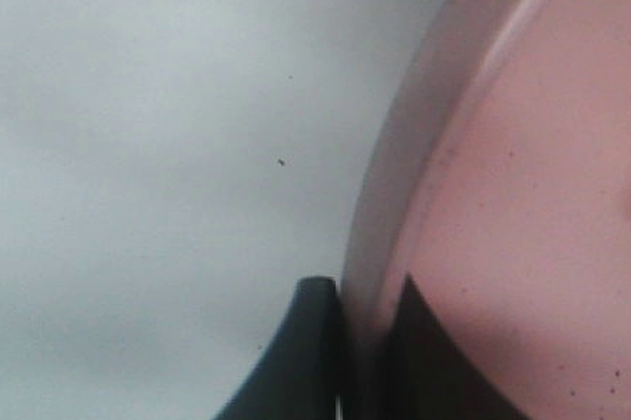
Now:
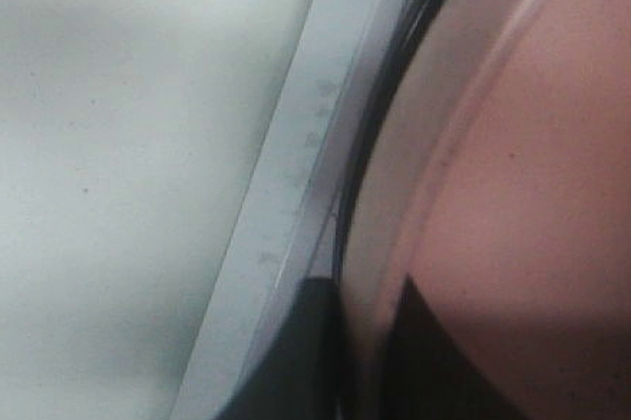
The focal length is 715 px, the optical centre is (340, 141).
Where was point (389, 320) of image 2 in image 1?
on the gripper
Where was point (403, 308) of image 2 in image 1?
on the gripper
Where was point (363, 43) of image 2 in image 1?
out of view
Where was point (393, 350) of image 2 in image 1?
on the gripper
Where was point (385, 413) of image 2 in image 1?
on the gripper
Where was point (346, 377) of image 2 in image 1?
on the gripper
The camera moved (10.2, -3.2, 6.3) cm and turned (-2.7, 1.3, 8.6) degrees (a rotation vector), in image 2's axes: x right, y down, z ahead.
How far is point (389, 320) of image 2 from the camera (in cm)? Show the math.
In image 1: it moves with the camera, so can't triangulate
Depth ≈ 9.8 cm
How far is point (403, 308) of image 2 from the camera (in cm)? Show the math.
In image 1: it moves with the camera, so can't triangulate
Depth ≈ 10.2 cm
